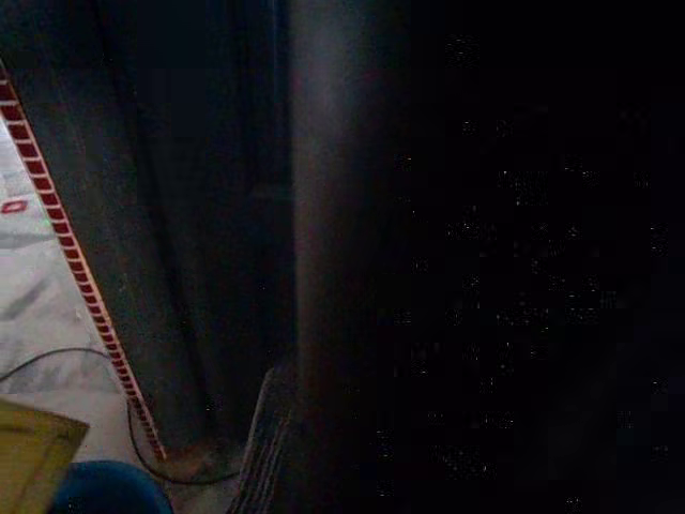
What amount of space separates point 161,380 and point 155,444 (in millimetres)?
176

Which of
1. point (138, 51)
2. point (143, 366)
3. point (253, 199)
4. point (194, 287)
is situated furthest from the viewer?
point (143, 366)

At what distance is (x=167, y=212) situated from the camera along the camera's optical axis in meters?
0.499

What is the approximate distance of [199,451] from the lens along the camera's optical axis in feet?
2.779

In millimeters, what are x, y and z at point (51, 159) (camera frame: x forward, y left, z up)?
(456, 306, 99)

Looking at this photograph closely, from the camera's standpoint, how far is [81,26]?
1.236 ft

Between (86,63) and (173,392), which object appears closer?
(86,63)

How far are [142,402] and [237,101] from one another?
63.6 cm

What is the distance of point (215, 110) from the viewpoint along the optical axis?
0.404 m

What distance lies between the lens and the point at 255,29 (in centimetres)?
35.8

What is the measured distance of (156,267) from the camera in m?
0.558

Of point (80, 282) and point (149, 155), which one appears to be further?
point (80, 282)

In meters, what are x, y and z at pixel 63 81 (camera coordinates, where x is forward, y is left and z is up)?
(0.406, 0.261, 0.160)

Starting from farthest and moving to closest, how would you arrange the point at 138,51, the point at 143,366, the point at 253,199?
the point at 143,366 > the point at 253,199 > the point at 138,51

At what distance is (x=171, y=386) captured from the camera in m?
0.767

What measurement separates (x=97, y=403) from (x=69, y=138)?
0.651m

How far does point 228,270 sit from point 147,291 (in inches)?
5.07

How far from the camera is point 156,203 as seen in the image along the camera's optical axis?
19.37 inches

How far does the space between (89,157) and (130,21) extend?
15.5 centimetres

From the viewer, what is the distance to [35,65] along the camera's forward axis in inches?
15.59

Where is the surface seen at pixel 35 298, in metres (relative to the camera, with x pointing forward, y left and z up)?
(1.024, 0.726, -0.107)

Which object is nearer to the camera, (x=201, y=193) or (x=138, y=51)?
(x=138, y=51)

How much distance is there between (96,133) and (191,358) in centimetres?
39.5
